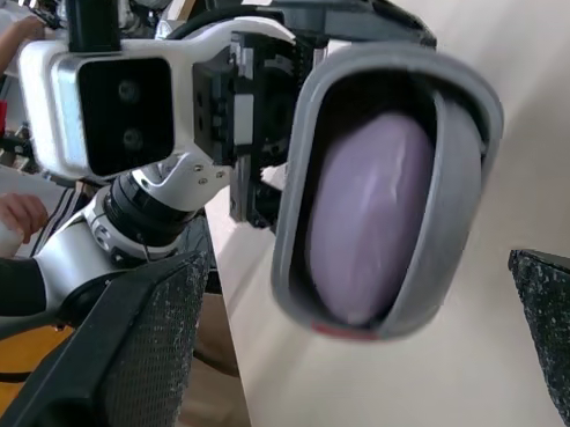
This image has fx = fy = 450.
how far apart pixel [400, 280] and the lavender soap bar @ [367, 213]
Answer in inches.
=> 0.6 inches
how far apart pixel [380, 146] and pixel [219, 140]
a. 3.8 inches b. 2.2 inches
=> a.
how far apart pixel [541, 331] and pixel [453, 108]
a. 0.9 inches b. 0.5 inches c. 1.9 inches d. 3.7 inches
=> c.
how far apart pixel [149, 151] and pixel [253, 201]
a. 1.7 inches b. 0.5 inches c. 0.9 inches d. 0.3 inches
=> a.
distance camera pixel [149, 151]
a. 4.2 inches b. 10.7 inches c. 17.1 inches d. 6.7 inches
=> d.
